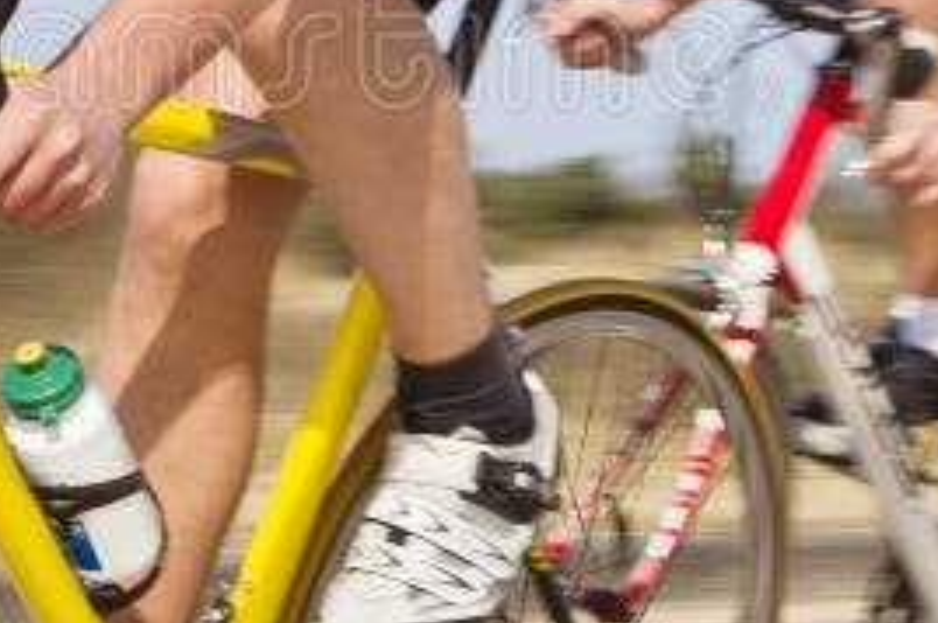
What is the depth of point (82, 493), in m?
3.613
